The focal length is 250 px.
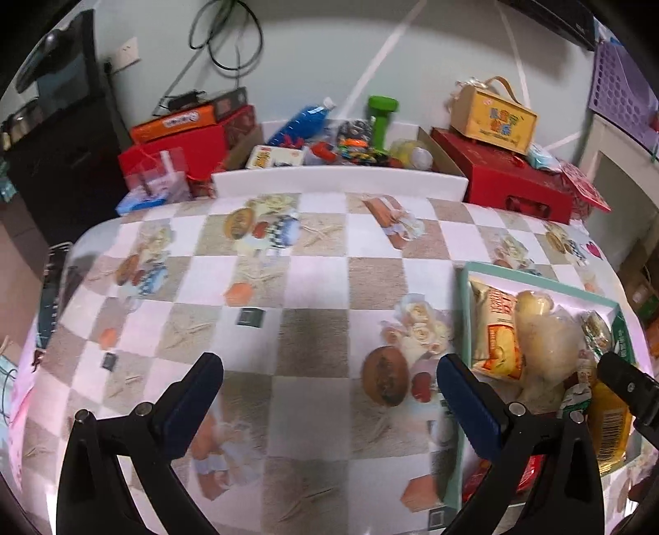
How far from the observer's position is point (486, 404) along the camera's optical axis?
65mm

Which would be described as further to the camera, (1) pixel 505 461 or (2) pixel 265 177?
(2) pixel 265 177

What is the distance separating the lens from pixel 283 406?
0.178m

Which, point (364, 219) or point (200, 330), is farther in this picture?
point (364, 219)

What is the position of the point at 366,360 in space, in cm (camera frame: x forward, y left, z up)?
(20.3, -3.2, -6.5)

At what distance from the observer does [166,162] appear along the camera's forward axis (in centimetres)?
41.9

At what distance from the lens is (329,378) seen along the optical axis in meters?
0.193

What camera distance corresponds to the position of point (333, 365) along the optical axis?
201mm

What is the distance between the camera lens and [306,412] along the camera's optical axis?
0.574ft

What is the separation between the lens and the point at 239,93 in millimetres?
447

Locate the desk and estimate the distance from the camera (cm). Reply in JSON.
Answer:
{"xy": [313, 284], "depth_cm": 25.4}

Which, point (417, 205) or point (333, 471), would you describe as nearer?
point (333, 471)

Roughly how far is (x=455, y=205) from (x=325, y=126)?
0.382 meters

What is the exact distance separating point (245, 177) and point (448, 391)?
0.377 m

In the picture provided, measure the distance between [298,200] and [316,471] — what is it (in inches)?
12.05

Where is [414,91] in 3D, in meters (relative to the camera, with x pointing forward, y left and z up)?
(0.464, -0.212, 0.470)

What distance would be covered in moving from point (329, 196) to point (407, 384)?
0.255 m

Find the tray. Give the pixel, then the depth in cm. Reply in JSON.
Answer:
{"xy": [536, 278], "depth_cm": 21.8}

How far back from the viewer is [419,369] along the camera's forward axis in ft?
0.641
